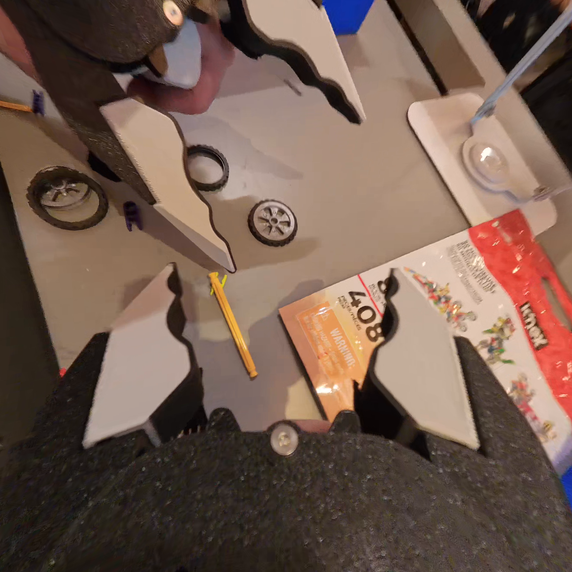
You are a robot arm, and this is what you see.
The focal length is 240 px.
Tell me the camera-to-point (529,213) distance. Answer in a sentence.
Relative to the camera, point (529,213) sits at a depth of 0.32 meters.
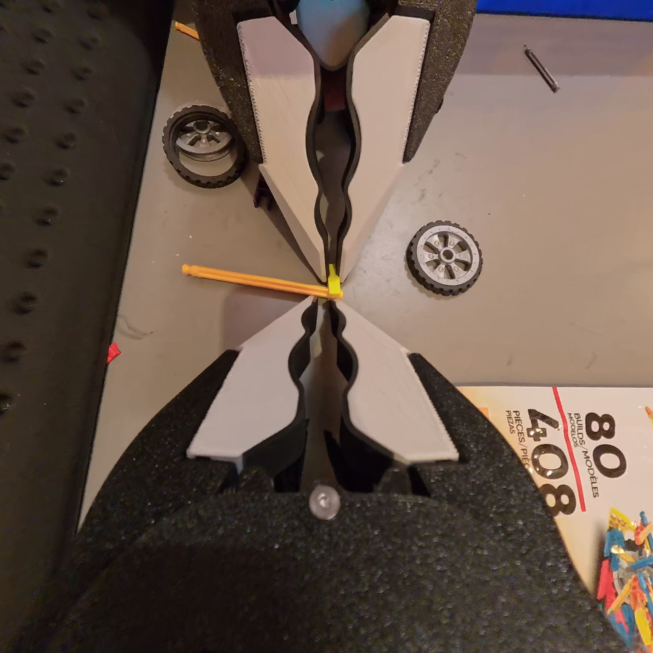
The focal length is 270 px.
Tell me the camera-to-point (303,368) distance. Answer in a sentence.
Relative to the camera, point (303,368) sits at a depth of 0.11 meters.
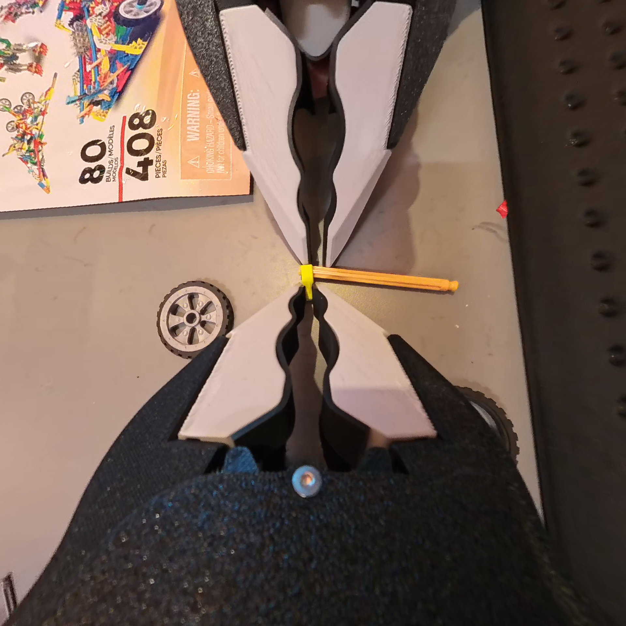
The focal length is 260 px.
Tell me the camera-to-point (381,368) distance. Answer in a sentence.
Relative to the camera, point (381,368) sits at a depth of 0.08 meters.
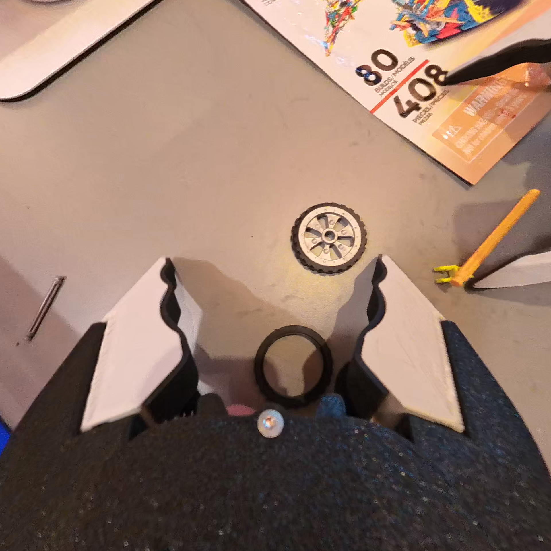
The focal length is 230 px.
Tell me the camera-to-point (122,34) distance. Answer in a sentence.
Relative to the camera, point (122,34) sits at a depth of 0.18 meters.
